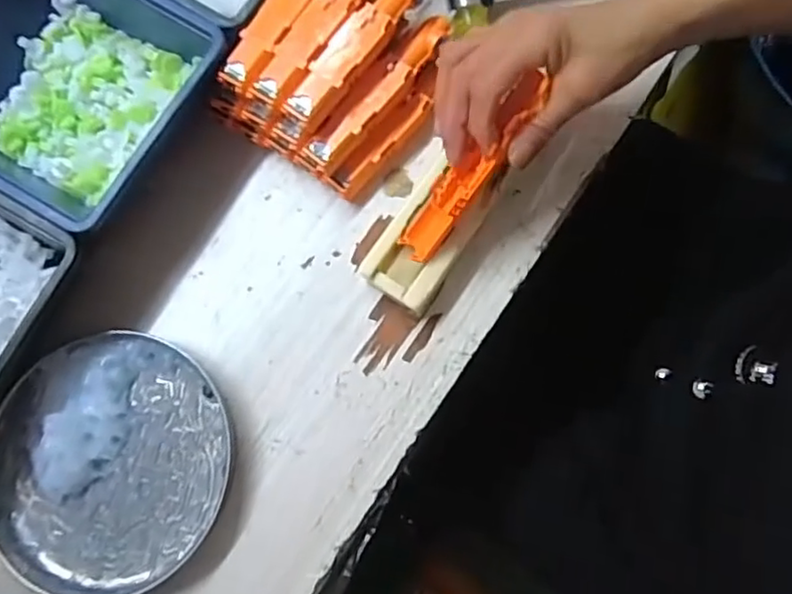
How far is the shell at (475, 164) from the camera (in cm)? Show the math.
Endpoints: (548, 75), (408, 254)
Real span: about 12.6 cm
Span in the image = sqrt((548 - 408)^2 + (254 - 75)^2) = 227 px
Focal length: about 630 px
Distance from the camera = focal length * real span / span in the image = 630 * 12.6 / 227 = 35.0 cm
